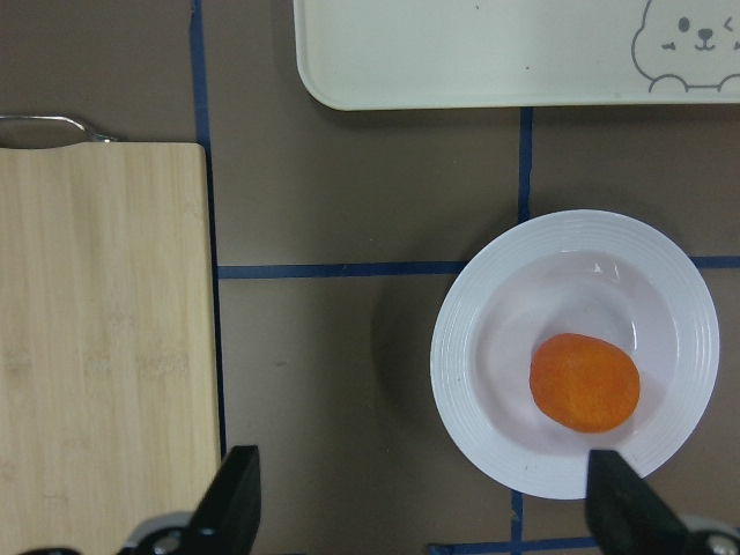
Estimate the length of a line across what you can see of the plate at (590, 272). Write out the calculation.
Real size ≈ 22.2 cm
Edge pixels: (436, 400), (712, 304)
Size in the image = √((712 - 436)² + (400 - 304)²) = 292 px
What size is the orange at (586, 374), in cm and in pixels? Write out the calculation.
Real size ≈ 6.5 cm
Edge pixels: (573, 428), (595, 338)
Size in the image = √((595 - 573)² + (428 - 338)²) = 93 px
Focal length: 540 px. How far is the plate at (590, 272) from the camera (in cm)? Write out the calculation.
Distance from the camera = focal length × real size / size in the image = 540 × 22.2 / 292 = 41.1 cm
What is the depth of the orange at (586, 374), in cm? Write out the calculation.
Distance from the camera = focal length × real size / size in the image = 540 × 6.5 / 93 = 37.7 cm
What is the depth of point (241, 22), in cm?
38.5
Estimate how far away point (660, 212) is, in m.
0.426
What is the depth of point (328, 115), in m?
0.398
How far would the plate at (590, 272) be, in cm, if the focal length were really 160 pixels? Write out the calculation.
Distance from the camera = focal length × real size / size in the image = 160 × 22.2 / 292 = 12.2 cm
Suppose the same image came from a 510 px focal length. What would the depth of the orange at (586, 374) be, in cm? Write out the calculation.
Distance from the camera = focal length × real size / size in the image = 510 × 6.5 / 93 = 35.6 cm
